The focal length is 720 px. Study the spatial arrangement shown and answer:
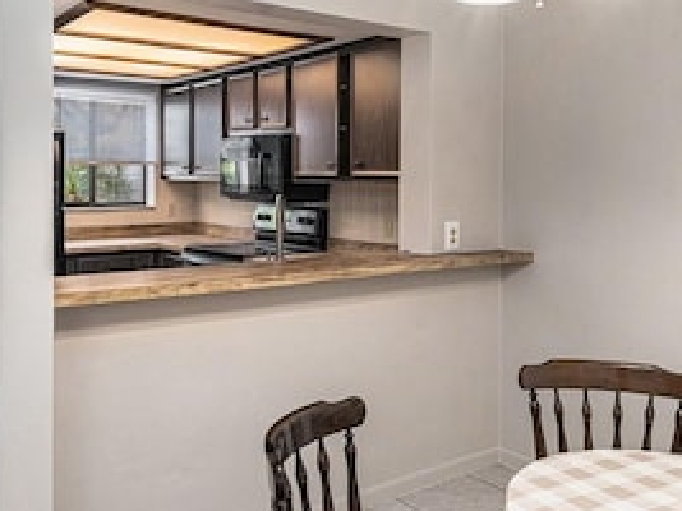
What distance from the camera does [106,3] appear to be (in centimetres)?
309

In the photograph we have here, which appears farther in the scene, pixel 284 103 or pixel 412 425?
pixel 284 103

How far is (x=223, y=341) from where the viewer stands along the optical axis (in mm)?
2680

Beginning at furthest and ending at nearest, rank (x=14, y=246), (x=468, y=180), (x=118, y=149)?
(x=118, y=149) → (x=468, y=180) → (x=14, y=246)

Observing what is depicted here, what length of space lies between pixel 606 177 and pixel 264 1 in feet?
5.33

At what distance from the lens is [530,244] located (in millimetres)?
3467

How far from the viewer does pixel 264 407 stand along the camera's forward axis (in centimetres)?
283

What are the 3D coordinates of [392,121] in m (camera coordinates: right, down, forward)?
(0.25, -0.70, 3.70)

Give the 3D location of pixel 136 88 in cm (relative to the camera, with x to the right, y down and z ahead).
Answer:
(-175, -144, 594)

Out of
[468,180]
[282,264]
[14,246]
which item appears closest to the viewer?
[14,246]

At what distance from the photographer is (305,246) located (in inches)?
186

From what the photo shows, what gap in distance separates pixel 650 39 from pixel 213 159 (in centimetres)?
324

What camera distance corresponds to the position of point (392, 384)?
3243 millimetres

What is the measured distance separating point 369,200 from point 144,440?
2.30 meters

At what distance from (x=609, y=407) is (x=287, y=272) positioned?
5.11 feet

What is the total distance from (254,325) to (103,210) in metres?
3.64

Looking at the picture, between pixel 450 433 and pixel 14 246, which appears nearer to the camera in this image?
pixel 14 246

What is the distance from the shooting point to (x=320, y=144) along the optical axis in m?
4.18

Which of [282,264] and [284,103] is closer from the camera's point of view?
[282,264]

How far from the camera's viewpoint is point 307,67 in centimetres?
424

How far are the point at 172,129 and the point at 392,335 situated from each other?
337 cm

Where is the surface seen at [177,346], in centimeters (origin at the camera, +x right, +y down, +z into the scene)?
(-58, 31, 256)

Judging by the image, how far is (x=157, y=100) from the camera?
6.01 meters
